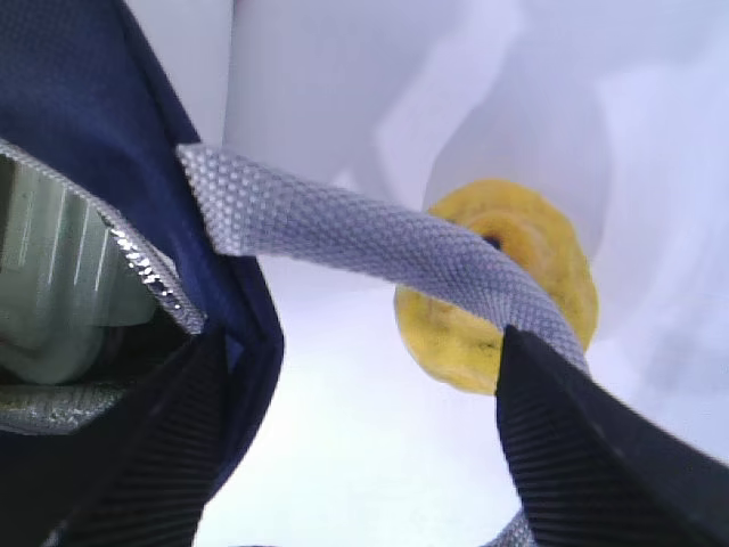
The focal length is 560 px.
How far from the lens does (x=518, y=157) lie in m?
0.245

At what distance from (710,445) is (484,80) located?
17.3 centimetres

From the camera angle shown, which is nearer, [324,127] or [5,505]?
[5,505]

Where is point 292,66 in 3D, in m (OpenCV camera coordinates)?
(-0.037, -0.092, 0.276)

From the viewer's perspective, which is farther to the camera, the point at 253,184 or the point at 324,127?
the point at 324,127

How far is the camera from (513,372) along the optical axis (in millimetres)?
110

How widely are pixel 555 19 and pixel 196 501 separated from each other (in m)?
0.230

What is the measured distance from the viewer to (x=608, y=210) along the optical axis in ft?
0.755

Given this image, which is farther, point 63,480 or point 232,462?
point 232,462

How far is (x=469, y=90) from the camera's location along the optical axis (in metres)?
0.253

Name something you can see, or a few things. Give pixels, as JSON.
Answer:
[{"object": "pear", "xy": [457, 335]}]

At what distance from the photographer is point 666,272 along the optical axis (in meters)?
0.221

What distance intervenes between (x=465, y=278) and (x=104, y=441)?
0.229 feet

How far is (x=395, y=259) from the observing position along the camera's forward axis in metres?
0.107

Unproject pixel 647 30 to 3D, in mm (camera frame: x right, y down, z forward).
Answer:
(112, -89, 225)

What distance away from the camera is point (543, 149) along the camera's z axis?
0.242 meters

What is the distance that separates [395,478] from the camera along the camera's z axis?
10.60 inches
